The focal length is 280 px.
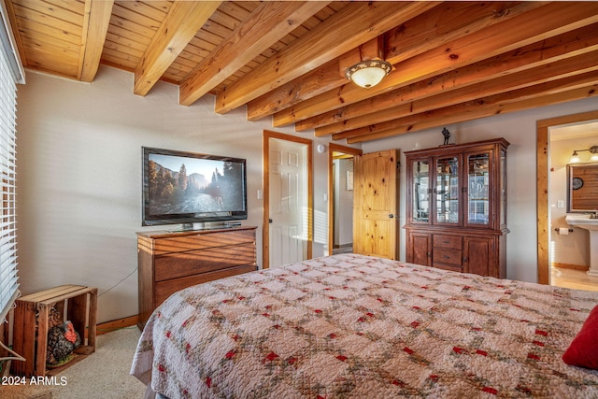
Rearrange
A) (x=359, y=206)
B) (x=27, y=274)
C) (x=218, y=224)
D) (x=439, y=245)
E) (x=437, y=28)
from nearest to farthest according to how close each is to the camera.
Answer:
(x=437, y=28)
(x=27, y=274)
(x=218, y=224)
(x=439, y=245)
(x=359, y=206)

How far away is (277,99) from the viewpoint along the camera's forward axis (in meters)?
3.04

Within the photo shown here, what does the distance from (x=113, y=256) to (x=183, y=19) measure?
2164 millimetres

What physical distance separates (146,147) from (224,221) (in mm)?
1150

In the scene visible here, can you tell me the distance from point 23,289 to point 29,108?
1.45 meters

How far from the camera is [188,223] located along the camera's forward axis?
2984 mm

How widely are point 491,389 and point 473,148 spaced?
3.42m

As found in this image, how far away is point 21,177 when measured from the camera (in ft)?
7.28

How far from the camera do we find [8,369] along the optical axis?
1.91 m

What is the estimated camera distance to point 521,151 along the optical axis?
139 inches

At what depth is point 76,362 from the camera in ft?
6.82

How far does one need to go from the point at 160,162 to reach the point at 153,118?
474 mm

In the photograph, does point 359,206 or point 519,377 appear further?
point 359,206

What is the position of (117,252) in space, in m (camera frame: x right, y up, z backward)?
(-1.73, -0.51, -2.66)

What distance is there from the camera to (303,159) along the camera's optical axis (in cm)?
446

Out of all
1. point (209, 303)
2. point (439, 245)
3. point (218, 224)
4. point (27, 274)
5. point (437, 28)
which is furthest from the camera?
point (439, 245)

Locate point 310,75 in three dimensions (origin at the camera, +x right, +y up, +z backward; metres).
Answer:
(0.11, 1.18, -2.64)

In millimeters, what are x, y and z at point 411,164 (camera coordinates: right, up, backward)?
(1651, 507, -4086)

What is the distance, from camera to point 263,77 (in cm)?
251

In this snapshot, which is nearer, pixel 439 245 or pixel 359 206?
pixel 439 245

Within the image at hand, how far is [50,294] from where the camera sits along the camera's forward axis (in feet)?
6.89

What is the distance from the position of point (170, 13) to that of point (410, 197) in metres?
3.55

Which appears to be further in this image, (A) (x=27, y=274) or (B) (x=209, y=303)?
(A) (x=27, y=274)
